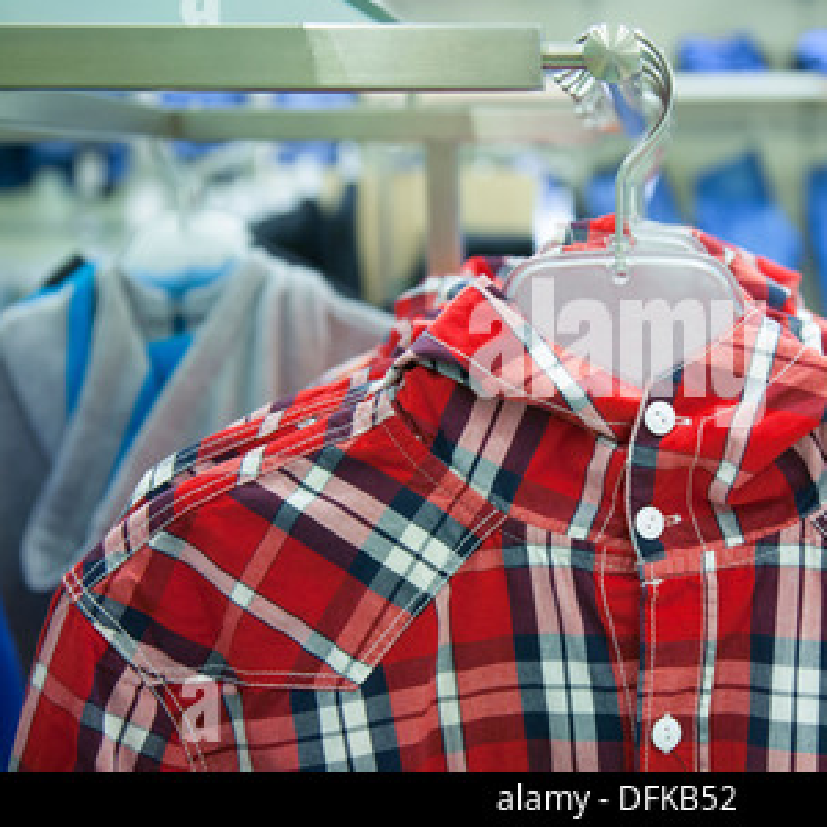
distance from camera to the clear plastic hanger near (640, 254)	64 cm
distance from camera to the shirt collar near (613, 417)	62 cm
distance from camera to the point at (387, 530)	62 cm
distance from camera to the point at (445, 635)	63 cm
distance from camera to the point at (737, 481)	61 cm
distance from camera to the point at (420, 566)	62 cm
